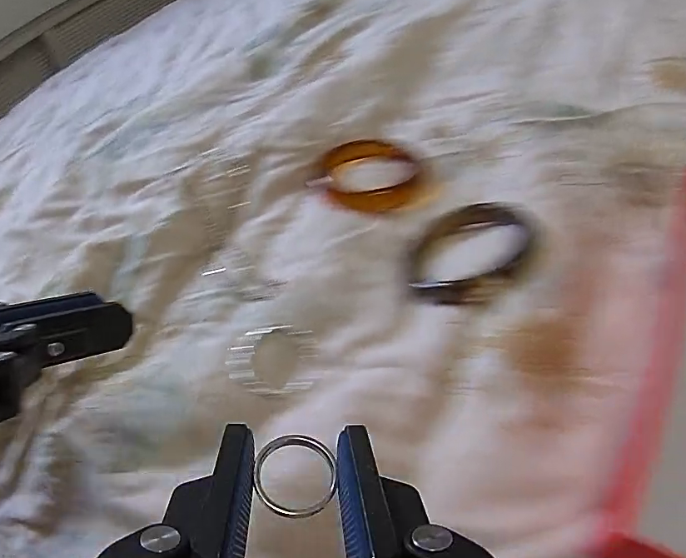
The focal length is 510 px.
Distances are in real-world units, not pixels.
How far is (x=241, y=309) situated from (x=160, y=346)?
0.172 ft

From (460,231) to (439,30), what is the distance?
313mm

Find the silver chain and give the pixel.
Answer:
[232,270]

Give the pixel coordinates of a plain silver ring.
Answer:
(296,477)

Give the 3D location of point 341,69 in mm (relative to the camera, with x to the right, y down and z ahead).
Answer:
(2, -186, 431)

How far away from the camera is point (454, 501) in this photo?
18.8cm

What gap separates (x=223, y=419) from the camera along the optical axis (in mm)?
239

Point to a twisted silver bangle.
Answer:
(273, 358)

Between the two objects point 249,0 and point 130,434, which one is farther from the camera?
point 249,0

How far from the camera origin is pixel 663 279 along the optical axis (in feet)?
0.78

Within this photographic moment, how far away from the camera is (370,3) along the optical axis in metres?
0.67

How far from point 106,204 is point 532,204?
0.32 m

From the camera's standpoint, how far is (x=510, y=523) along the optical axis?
176mm

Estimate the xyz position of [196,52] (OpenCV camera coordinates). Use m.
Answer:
(-0.211, -0.341, 0.690)

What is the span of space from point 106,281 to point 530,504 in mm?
286

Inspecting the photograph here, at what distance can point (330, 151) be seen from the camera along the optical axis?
0.37 m

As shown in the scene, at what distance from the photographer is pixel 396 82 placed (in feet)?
1.40

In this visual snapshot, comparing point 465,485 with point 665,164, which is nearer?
point 465,485

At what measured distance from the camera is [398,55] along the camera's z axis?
0.45m
